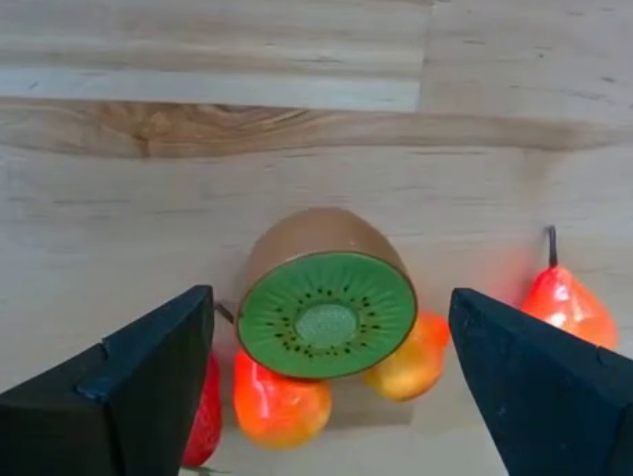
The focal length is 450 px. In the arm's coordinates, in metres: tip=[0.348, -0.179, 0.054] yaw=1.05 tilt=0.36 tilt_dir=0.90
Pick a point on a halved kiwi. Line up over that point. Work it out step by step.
Halved kiwi: pixel (328, 310)
Going straight down, the gripper lands at: (326, 303)
Offset right in the image: about 0.001 m
Offset up in the image: about -0.003 m
Image right, in the arm's axes = (cos(yaw), sin(yaw)) = (cos(1.05), sin(1.05)) = (0.498, 0.867)
Image up, in the arm's axes = (-sin(yaw), cos(yaw)) = (-0.867, 0.498)
Move = offset right * image right + offset up * image up = 0.001 * (0.498, 0.867) + (-0.003) * (-0.867, 0.498) = (0.003, -0.001) m
Target = tip + move = (0.348, -0.179) + (0.003, -0.001) = (0.351, -0.180) m
Distance to move = sqrt(0.003^2 + (-0.001)^2) = 0.003 m
Lined up before moving (within 0.02 m)? 0.003 < 0.02, so yes
